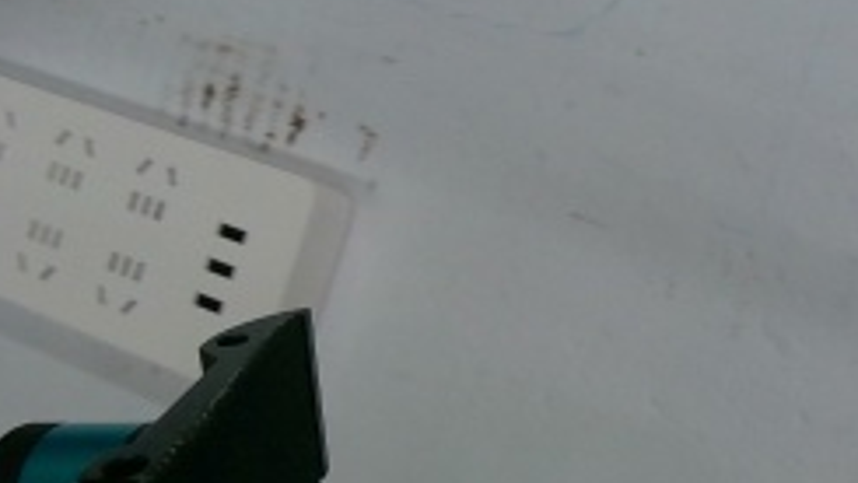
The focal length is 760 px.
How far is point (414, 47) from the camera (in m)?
0.306
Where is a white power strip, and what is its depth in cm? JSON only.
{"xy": [141, 232], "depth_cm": 29.6}
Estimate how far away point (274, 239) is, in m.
0.282
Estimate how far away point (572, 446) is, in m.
0.282
